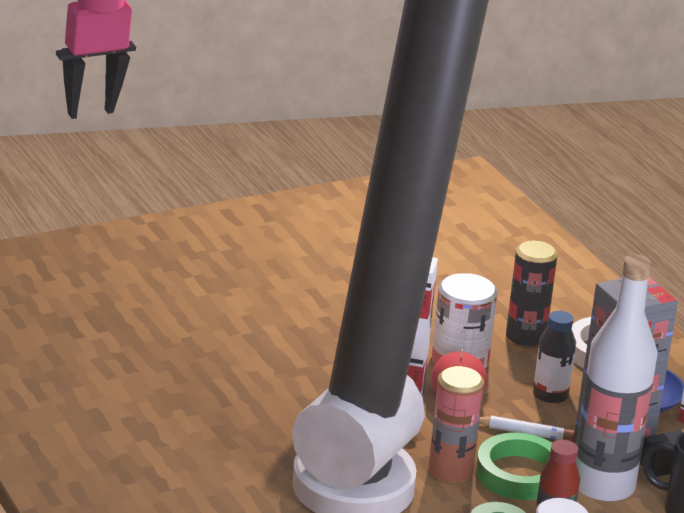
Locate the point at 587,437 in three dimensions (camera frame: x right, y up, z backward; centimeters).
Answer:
(28.4, -20.9, -263.7)

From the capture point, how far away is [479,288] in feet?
9.352

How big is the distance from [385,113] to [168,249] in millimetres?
792

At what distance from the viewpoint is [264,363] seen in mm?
2871

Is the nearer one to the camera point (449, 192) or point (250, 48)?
point (449, 192)

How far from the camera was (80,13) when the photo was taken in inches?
99.18

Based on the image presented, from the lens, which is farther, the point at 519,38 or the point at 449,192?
the point at 519,38

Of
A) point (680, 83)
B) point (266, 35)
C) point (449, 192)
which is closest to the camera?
point (449, 192)

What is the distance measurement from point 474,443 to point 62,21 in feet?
8.967

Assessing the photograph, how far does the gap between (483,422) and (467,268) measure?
15.30 inches

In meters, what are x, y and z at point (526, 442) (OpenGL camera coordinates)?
(0.219, -0.222, -2.720)

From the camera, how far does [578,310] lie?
3.039m

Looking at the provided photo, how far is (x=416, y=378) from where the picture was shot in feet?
9.131

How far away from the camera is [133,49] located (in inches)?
101.90

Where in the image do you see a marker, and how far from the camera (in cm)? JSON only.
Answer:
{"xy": [528, 428], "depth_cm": 276.2}

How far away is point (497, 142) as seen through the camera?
5414 mm

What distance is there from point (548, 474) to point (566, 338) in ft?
1.017

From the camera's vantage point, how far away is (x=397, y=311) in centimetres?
247.2
